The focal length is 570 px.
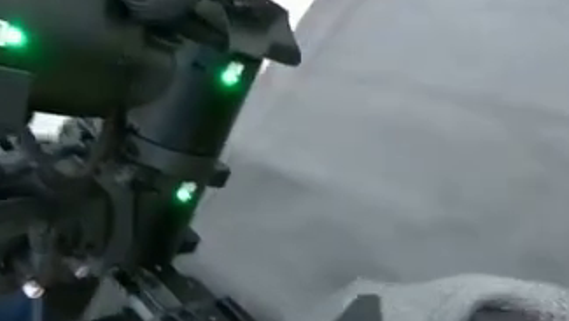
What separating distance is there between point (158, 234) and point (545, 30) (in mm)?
282

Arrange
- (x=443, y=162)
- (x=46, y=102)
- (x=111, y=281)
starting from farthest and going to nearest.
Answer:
(x=443, y=162)
(x=111, y=281)
(x=46, y=102)

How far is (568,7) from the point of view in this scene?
0.379m

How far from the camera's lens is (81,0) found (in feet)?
0.670

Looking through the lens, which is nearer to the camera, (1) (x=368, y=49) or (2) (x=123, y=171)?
(2) (x=123, y=171)

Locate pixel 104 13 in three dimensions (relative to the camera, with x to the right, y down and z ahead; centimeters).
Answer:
(-5.9, -4.9, 21.0)

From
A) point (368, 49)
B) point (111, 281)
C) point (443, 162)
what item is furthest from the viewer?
point (368, 49)

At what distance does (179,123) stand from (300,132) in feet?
0.509

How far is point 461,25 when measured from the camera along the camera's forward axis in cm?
40.5

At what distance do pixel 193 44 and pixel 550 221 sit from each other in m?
0.199

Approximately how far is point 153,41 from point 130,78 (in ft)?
0.053

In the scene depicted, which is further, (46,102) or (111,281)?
(111,281)

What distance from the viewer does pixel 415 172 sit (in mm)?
341

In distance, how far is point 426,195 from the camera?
327mm

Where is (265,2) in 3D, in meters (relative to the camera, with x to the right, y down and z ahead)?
(-0.007, -0.071, 0.273)

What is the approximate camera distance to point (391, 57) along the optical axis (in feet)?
1.348

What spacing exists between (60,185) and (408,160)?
0.650ft

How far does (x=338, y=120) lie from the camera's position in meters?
0.392

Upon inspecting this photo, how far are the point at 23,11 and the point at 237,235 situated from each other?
0.650 ft

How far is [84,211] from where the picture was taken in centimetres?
24.3

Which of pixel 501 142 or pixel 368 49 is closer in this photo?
pixel 501 142

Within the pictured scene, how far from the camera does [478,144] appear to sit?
0.335 metres

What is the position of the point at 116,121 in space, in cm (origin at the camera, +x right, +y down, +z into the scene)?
(-6.5, -1.4, 24.1)
